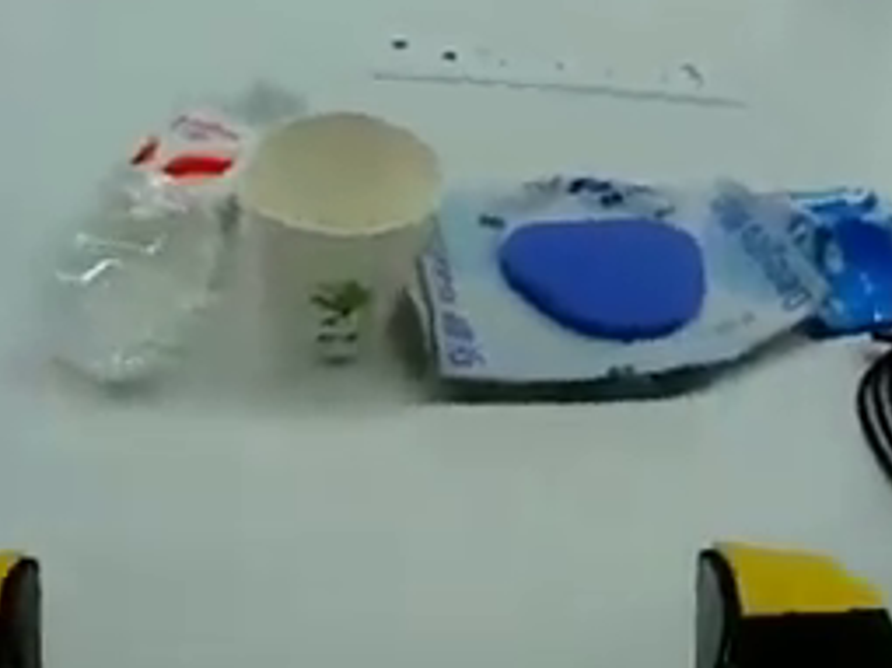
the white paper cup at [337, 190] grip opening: 6.6 cm
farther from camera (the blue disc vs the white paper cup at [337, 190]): the blue disc
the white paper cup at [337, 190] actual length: 9.5 cm
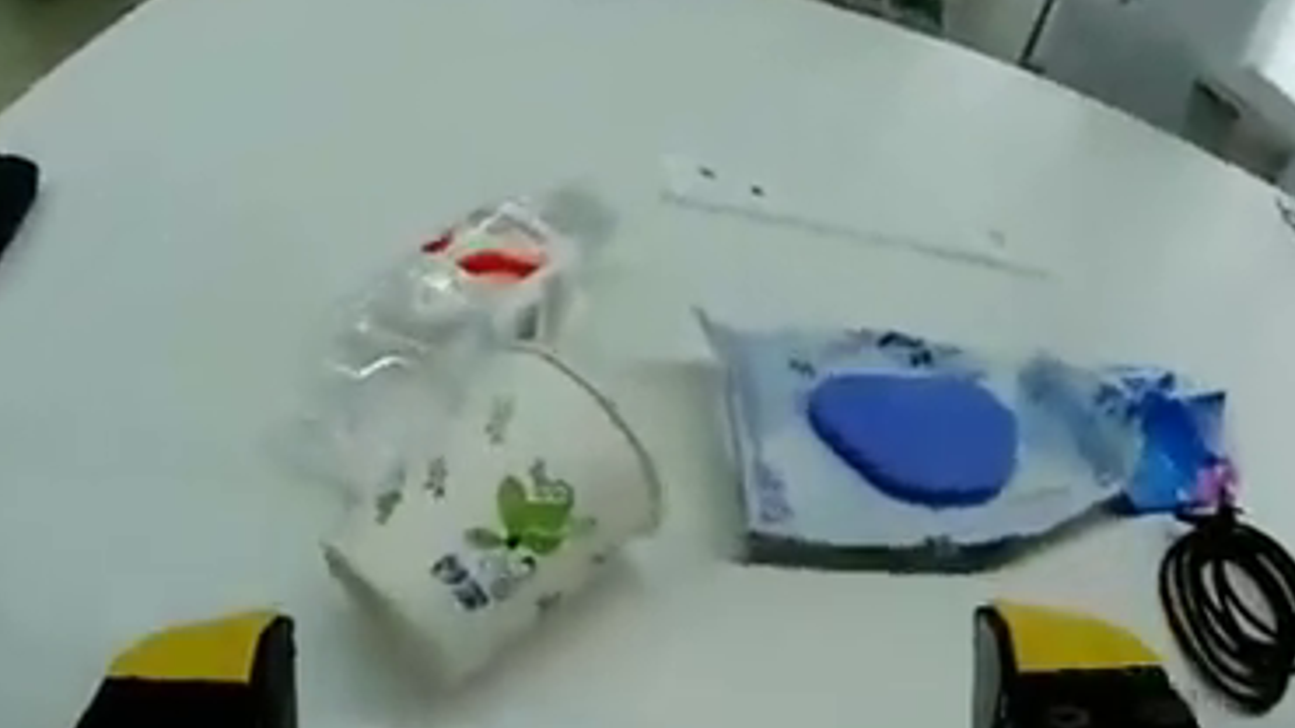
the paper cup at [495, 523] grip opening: 5.5 cm
